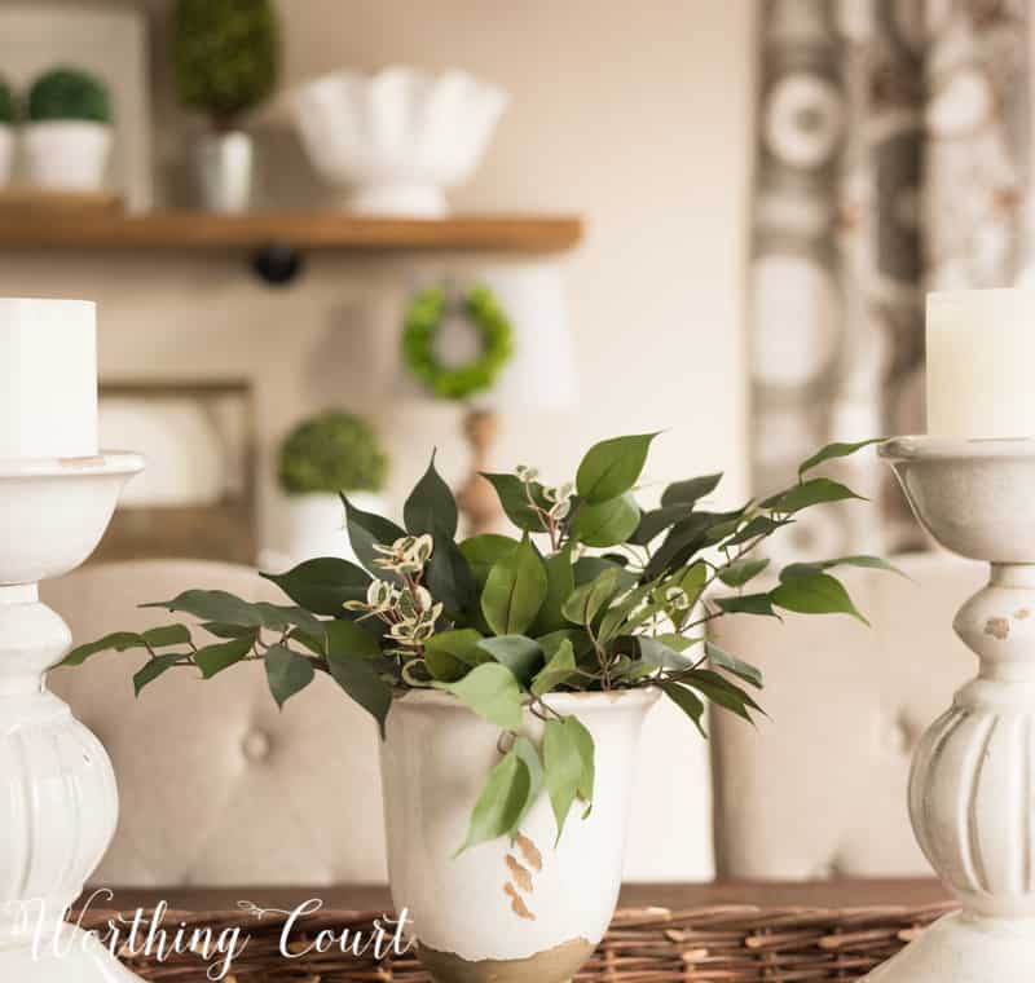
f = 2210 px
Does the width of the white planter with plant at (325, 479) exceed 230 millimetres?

No

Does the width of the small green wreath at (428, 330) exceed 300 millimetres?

No

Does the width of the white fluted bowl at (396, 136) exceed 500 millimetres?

No

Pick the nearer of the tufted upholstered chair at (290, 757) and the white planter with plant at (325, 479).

The tufted upholstered chair sits closer.

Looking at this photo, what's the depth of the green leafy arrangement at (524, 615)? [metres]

Depth: 1.233 metres.

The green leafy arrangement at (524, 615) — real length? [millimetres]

I make the green leafy arrangement at (524, 615) about 468 millimetres.

